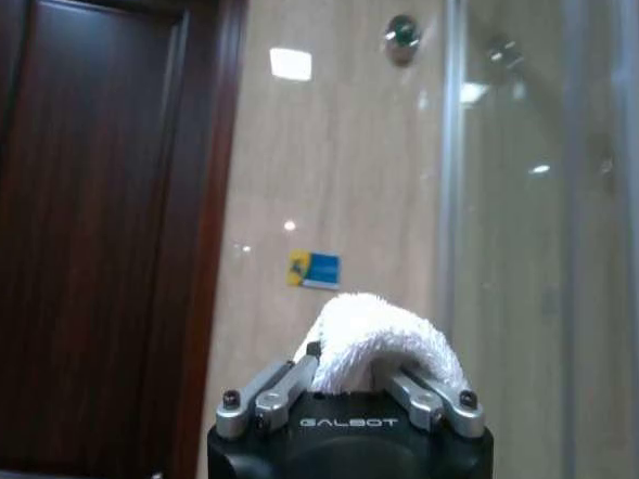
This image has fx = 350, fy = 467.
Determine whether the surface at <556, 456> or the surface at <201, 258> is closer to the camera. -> surface at <556, 456>
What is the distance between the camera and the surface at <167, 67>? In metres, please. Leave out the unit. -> 0.956
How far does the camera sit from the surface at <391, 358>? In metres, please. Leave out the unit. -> 0.157
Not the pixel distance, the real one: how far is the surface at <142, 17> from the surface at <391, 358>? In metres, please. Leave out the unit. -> 1.083
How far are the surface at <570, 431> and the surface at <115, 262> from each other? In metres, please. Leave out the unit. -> 0.959
